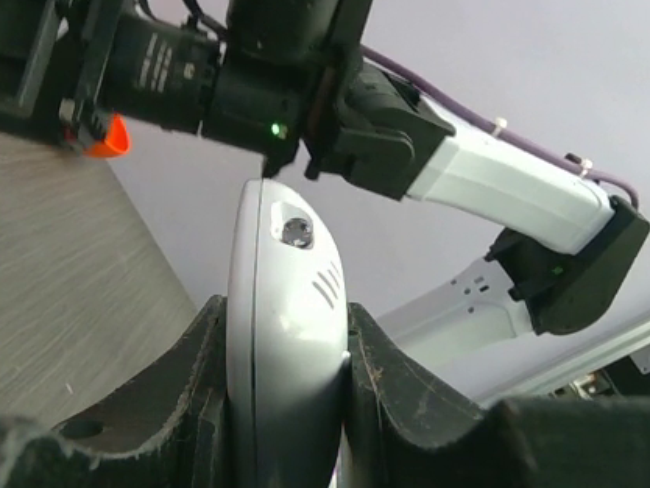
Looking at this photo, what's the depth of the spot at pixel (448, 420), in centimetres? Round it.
Estimated at 8 cm.
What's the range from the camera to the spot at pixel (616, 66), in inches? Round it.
About 32 in.
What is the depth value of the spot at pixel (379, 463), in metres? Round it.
Estimated at 0.07 m.
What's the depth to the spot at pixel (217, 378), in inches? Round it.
Close to 4 in.
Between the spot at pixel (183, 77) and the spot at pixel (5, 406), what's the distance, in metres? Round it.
I get 0.24 m.
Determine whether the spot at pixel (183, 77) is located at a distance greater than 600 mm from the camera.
No
